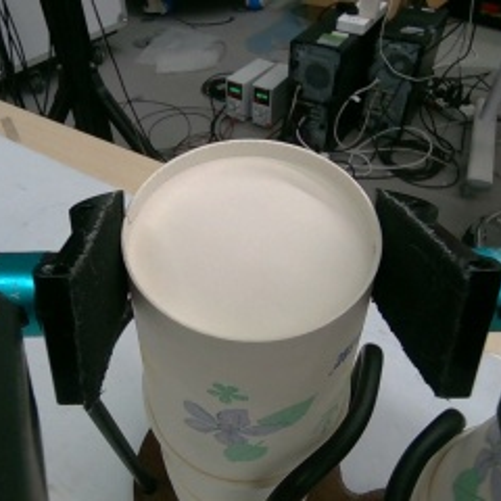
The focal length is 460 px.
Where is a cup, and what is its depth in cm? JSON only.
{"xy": [251, 241], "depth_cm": 9.7}
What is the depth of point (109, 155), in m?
0.494
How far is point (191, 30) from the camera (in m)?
2.462
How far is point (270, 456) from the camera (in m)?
0.115
